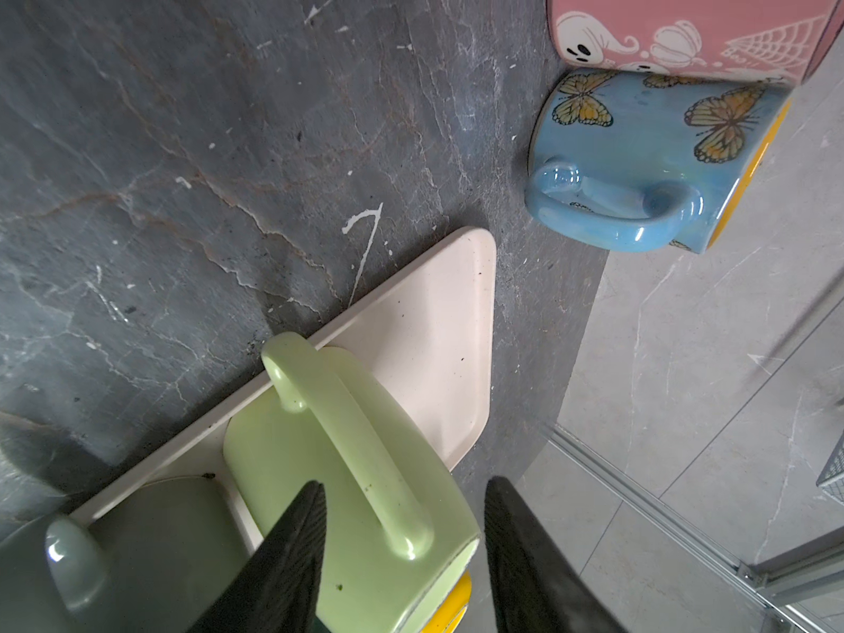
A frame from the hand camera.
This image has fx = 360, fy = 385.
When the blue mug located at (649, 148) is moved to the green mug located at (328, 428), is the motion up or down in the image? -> down
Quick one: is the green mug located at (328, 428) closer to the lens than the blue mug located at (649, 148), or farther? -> closer
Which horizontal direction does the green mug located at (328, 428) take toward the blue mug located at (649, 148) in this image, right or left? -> right
